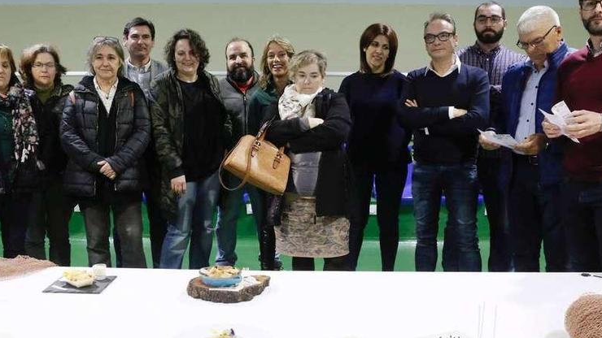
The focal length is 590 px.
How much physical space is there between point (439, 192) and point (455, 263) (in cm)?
39

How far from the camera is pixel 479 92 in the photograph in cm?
291

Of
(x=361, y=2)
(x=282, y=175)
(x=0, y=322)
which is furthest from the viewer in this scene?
(x=361, y=2)

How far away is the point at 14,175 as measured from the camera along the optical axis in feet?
9.95

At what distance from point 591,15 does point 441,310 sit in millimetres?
1346

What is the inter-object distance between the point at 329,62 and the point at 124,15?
6.27 ft

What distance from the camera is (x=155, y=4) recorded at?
5.34 metres

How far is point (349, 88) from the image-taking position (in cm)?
313

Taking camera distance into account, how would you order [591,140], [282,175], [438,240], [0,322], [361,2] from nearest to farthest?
[0,322] < [591,140] < [282,175] < [438,240] < [361,2]

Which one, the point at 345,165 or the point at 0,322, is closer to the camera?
the point at 0,322

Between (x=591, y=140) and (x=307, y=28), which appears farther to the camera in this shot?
(x=307, y=28)

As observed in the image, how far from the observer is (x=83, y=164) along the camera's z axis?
9.38 ft

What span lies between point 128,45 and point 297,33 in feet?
7.43

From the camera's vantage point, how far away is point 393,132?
313 cm

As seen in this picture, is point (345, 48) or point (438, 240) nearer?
point (438, 240)

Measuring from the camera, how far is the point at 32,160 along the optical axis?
3075 millimetres

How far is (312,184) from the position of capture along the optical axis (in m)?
2.68

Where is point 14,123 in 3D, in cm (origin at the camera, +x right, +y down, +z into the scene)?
(-146, -23, 302)

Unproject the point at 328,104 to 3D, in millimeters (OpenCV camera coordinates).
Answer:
(126, -298, 2727)

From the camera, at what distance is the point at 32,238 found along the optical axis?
10.8 ft

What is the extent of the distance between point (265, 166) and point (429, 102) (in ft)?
3.08

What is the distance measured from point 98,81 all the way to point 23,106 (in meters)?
0.43

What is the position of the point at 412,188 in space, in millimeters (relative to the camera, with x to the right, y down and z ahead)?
(584, 100, 3077)
